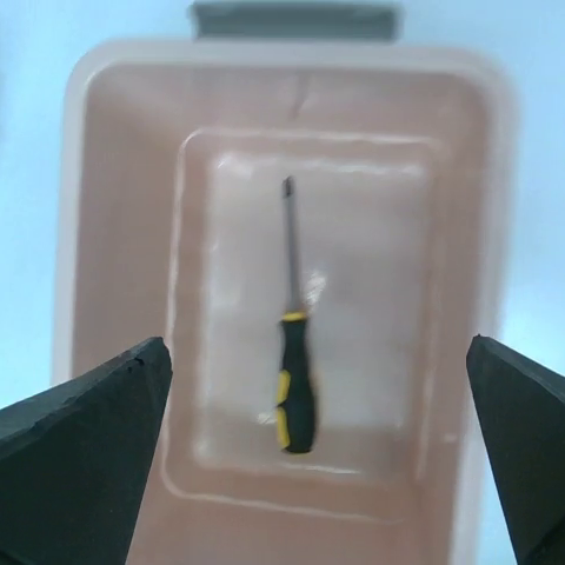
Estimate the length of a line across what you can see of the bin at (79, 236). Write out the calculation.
Physical size ~ 22.5 cm
Edge pixels: (56, 295), (497, 315)
Apparent size = sqrt((497 - 56)**2 + (315 - 295)**2) = 441 px
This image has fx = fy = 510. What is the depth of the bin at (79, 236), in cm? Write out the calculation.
Distance = focal length * physical size / apparent size = 510 * 22.5 / 441 = 26.0 cm
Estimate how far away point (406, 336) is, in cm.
37.6
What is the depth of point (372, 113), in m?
0.32
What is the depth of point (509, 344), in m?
0.37
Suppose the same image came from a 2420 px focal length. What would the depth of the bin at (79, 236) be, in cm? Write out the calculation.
Distance = focal length * physical size / apparent size = 2420 * 22.5 / 441 = 123.5 cm
